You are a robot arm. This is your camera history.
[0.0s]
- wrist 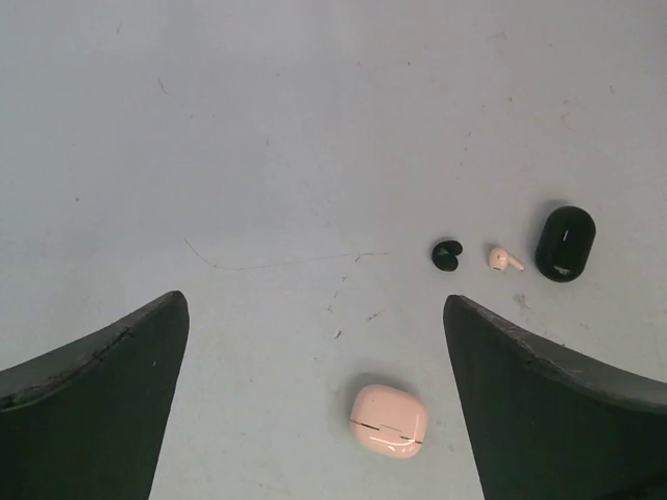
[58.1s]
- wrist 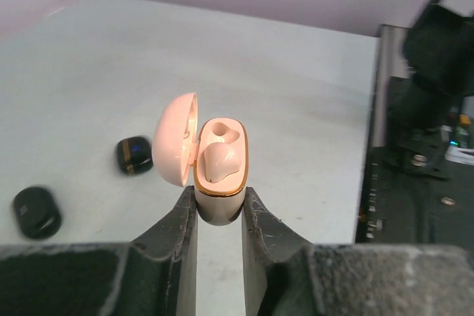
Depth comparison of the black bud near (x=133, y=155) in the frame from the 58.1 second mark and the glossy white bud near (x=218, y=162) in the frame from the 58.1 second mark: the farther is the black bud.
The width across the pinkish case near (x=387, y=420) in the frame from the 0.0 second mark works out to 0.05 m.
